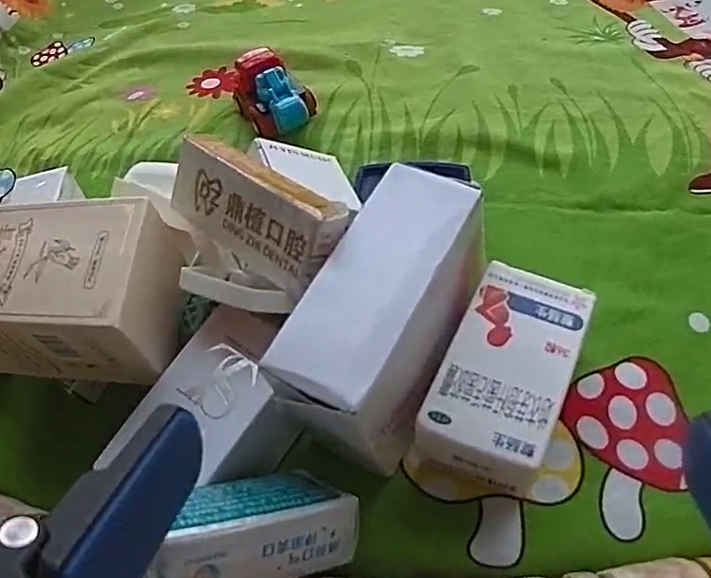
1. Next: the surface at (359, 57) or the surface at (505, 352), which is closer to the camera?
The surface at (505, 352).
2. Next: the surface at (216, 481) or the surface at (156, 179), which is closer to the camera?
The surface at (216, 481).
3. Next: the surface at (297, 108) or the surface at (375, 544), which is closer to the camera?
The surface at (375, 544).
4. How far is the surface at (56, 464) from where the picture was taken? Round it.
23cm.
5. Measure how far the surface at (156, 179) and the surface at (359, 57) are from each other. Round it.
15cm.
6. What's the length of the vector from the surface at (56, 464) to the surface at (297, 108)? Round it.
21cm.
